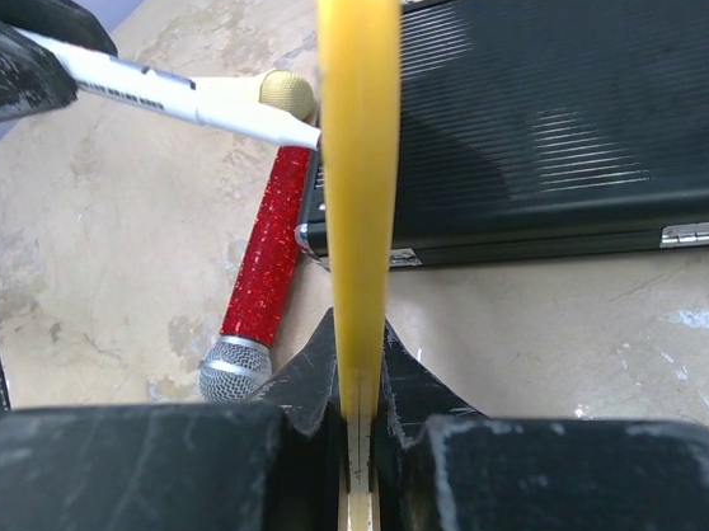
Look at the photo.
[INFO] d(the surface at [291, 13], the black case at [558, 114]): 375 millimetres.
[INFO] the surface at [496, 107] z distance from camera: 304 millimetres.
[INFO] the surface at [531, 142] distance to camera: 283 millimetres.
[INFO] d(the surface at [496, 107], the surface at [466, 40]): 67 millimetres.
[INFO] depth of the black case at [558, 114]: 283 millimetres.
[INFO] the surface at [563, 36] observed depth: 304 millimetres.
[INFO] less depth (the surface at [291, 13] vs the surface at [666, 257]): The surface at [666, 257].
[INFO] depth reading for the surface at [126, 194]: 540 millimetres.
